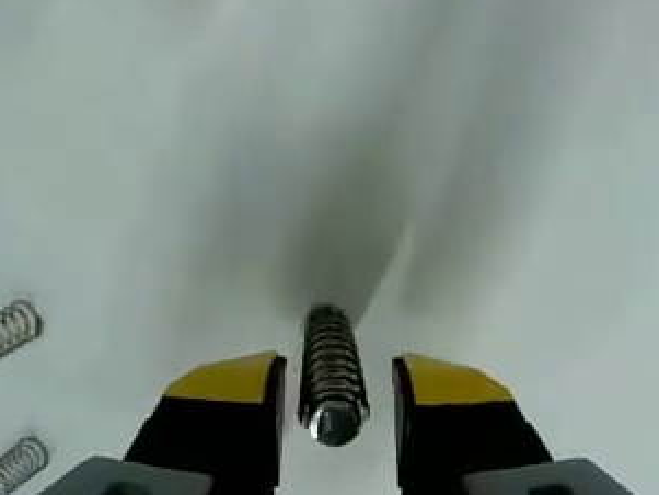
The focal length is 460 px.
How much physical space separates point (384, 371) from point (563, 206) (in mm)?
83

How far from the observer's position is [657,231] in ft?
0.49

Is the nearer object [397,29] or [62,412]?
[397,29]

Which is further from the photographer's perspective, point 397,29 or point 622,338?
point 622,338

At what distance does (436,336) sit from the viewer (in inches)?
6.06

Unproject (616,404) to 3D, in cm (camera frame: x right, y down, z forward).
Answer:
(12.1, 7.4, 16.6)

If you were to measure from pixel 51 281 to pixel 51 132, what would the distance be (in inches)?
2.08

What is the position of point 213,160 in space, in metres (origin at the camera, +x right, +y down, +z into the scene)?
(-0.036, -0.026, 0.139)

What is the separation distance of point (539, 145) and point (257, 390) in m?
0.12

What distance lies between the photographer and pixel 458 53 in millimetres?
135

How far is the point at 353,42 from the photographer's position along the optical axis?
133 mm

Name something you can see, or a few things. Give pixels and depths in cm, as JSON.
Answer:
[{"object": "spring", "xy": [327, 371], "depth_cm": 11.3}]

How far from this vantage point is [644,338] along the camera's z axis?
0.525ft

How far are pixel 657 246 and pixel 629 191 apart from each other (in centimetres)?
2.9

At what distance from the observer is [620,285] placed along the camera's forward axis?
15.4cm

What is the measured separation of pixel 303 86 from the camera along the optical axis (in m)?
0.14

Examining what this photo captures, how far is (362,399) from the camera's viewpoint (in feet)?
0.34
